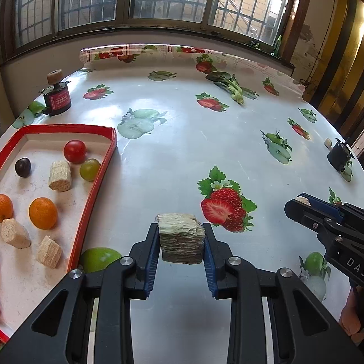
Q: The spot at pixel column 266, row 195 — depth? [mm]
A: Estimated at 226 millimetres.
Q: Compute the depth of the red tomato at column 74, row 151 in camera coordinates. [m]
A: It's about 0.189 metres away.
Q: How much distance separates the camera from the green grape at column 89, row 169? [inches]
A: 7.1 inches or so.
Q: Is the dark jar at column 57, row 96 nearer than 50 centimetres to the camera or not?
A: yes
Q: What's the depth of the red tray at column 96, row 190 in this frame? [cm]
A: It's about 16.8 centimetres away.
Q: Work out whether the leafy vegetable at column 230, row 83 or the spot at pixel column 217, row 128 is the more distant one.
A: That would be the leafy vegetable at column 230, row 83.
